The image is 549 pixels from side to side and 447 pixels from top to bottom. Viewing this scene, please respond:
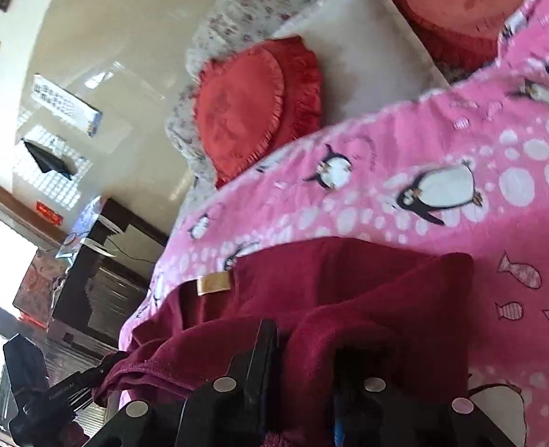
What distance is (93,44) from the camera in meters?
0.928

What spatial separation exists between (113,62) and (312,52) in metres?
1.034

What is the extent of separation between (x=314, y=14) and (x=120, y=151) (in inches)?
49.78

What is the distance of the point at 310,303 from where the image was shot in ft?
0.525

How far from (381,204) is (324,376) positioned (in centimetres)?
12.5

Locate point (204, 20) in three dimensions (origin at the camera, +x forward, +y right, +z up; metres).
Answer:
(0.681, -0.213, 0.601)

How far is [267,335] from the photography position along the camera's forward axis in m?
0.098

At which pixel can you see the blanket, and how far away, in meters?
(525, 228), 0.096 meters

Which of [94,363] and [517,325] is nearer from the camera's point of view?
[517,325]

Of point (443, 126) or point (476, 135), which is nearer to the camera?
point (476, 135)

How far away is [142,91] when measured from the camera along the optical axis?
44.13 inches

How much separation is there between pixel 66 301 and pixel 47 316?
0.617 meters

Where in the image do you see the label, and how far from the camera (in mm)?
(214,283), 270 mm

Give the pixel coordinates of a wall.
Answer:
(5, 67)

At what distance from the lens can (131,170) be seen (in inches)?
58.43

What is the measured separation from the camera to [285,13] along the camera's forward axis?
0.573 metres

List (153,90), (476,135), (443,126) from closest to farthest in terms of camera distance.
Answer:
(476,135) → (443,126) → (153,90)

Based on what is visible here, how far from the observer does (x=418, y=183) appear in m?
0.159

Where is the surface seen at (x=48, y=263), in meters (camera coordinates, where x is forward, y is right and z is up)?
(1.635, -1.666, -0.229)

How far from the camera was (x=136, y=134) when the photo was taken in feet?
4.247
